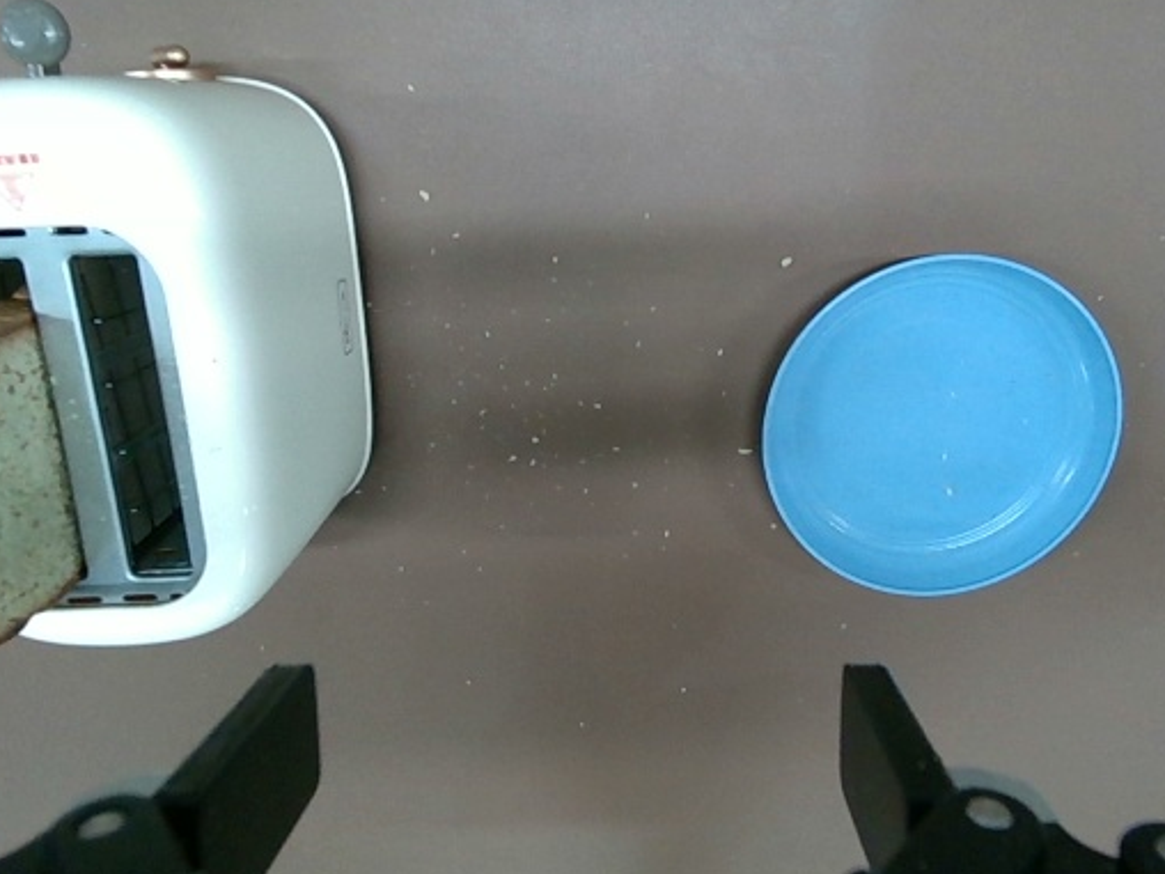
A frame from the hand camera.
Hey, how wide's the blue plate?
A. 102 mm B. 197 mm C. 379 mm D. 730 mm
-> B. 197 mm
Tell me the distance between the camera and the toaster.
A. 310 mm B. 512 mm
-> A. 310 mm
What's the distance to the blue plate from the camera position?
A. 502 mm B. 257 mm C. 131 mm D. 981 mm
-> A. 502 mm
